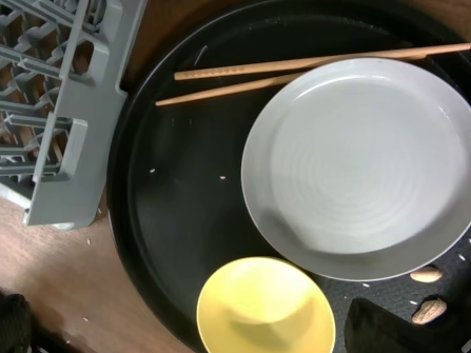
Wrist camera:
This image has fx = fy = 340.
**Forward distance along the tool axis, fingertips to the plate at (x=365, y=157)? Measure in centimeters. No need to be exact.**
21cm

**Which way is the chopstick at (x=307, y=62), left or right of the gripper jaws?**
right

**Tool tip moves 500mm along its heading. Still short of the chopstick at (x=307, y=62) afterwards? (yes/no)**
no

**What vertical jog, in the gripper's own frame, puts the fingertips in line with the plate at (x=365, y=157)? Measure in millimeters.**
down 28mm

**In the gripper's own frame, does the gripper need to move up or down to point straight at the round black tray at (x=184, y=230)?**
down

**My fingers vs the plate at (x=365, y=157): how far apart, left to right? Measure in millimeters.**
right 157mm

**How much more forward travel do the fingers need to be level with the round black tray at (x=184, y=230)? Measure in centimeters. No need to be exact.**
25cm

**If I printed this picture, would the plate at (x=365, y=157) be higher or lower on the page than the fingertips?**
higher

